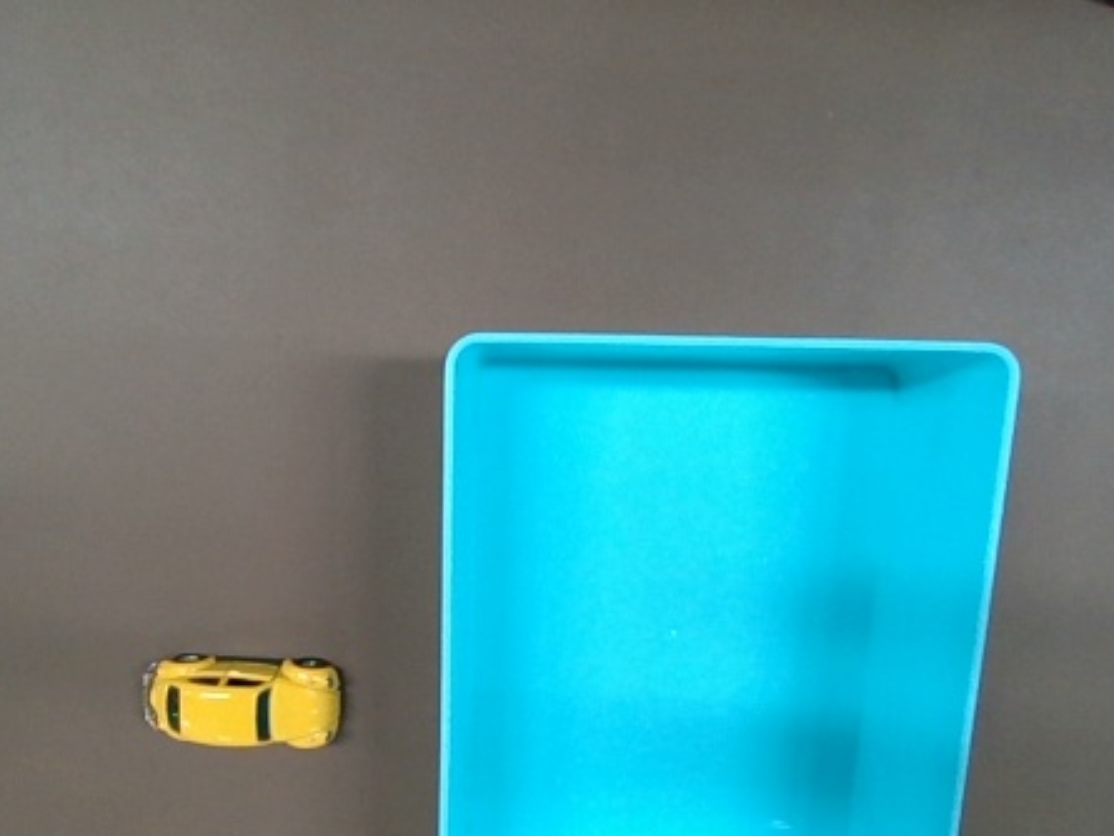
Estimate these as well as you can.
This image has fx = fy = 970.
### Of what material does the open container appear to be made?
Smooth, rigid plastic

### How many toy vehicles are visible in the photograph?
There is one toy vehicle visible.

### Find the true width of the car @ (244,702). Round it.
About 0.05 m

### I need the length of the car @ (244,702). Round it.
About 0.11 m

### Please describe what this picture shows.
A small yellow toy car rests on a plain brownish-grey surface to the left of an empty, bright blue rectangular bin that extends beyond the bottom edge of the picture.

